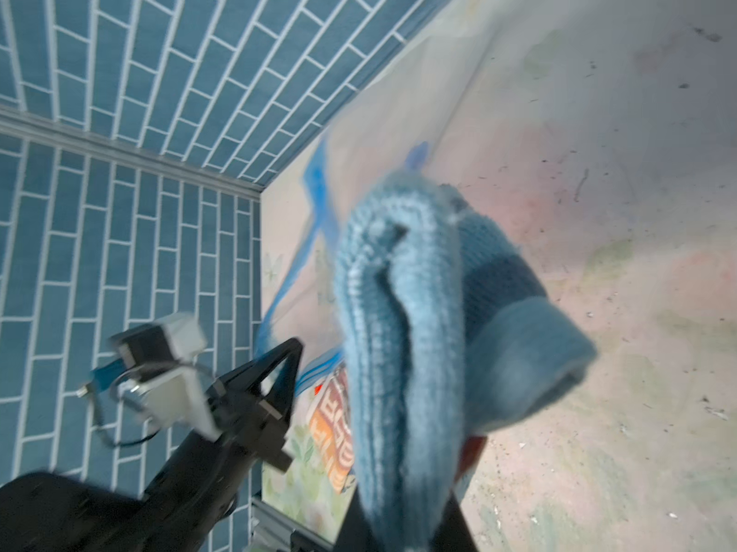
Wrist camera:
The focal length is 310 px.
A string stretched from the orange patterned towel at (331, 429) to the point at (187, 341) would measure 14 inches.
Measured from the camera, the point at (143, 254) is 29 inches away.
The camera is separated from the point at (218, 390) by 10 inches.
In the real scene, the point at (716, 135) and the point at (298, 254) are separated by 25 inches, point to point.
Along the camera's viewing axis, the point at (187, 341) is 9 inches out.
